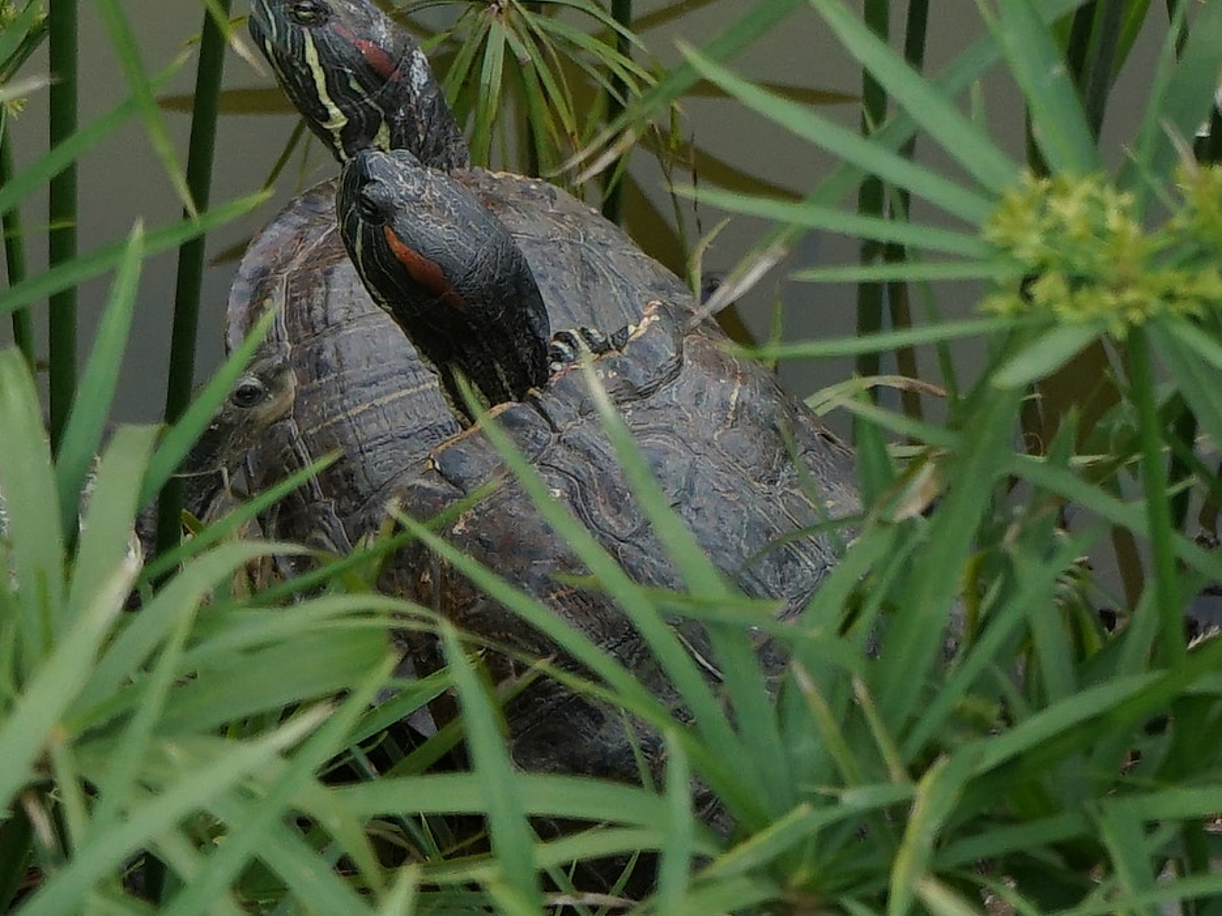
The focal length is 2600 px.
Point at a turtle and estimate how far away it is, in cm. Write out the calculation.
Pixel: (403, 397)
Edges: (251, 9), (766, 592)
Size in pixels = √((766 − 251)² + (592 − 9)²) = 778 px
True size ≈ 22.0 cm
Distance from the camera = focal length × true size / size in pixels = 2600 × 22.0 / 778 = 73.5 cm
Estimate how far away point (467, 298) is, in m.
0.653
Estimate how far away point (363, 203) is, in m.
0.662
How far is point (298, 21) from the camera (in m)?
0.771
